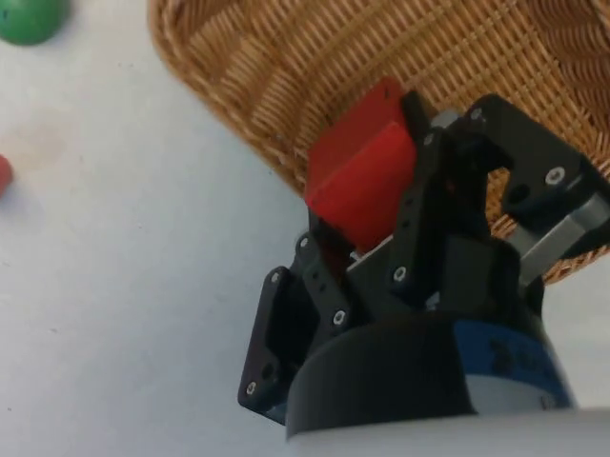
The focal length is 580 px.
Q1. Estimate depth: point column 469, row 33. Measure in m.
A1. Around 0.337 m.

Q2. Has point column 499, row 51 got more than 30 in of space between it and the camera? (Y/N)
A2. N.

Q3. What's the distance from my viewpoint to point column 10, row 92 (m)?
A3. Around 0.350 m.

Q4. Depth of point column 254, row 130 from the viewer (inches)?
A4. Around 12.3 in.

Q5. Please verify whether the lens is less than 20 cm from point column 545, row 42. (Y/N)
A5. N.

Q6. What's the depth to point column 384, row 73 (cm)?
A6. Around 34.7 cm.

